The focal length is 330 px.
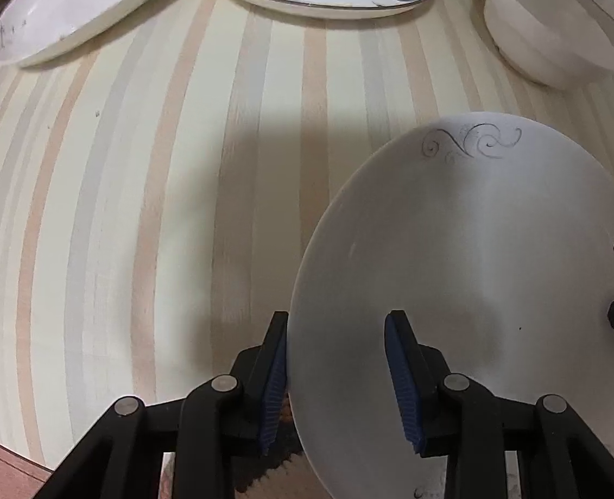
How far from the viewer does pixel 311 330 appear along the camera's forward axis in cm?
10.3

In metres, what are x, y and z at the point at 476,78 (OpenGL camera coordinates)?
(0.111, 0.114, -0.180)

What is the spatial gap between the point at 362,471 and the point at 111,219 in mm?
153

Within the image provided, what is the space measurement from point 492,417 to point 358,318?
6.2 cm

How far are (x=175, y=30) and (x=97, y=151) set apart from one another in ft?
0.321

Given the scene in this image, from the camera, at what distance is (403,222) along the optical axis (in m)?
0.127

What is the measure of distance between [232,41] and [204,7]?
1.97 inches

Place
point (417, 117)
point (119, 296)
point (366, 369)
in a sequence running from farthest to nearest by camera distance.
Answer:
point (417, 117), point (119, 296), point (366, 369)

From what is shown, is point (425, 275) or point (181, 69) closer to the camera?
point (425, 275)

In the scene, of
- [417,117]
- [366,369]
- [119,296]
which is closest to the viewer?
[366,369]

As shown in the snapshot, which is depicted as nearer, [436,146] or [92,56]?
[436,146]

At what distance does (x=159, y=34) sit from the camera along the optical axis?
17.4 centimetres

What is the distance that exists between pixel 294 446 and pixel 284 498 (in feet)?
0.095

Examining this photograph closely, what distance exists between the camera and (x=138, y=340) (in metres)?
0.133

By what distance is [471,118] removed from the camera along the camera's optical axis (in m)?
0.124

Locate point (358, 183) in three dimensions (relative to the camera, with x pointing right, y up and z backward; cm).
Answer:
(1.8, 2.3, -11.4)

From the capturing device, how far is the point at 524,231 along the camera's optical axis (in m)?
0.138

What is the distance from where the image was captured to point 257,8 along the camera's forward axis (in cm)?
18.2

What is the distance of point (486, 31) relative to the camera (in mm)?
196

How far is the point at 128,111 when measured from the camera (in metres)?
0.159

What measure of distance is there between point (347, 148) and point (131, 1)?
0.603ft

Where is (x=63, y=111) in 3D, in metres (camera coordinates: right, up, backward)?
(-0.159, 0.084, -0.157)
